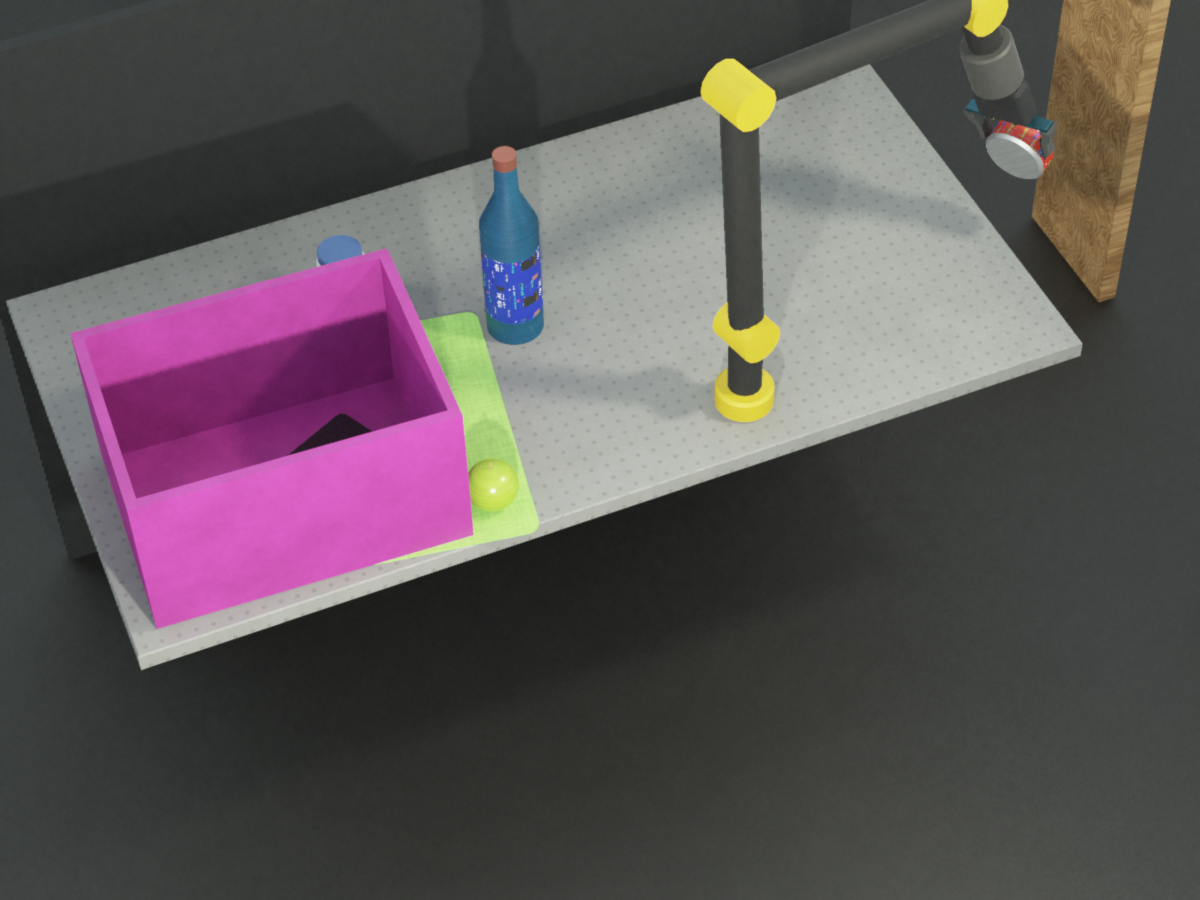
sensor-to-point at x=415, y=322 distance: 304 cm
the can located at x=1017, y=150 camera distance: 326 cm
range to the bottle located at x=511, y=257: 320 cm
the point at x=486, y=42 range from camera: 348 cm
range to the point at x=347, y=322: 317 cm
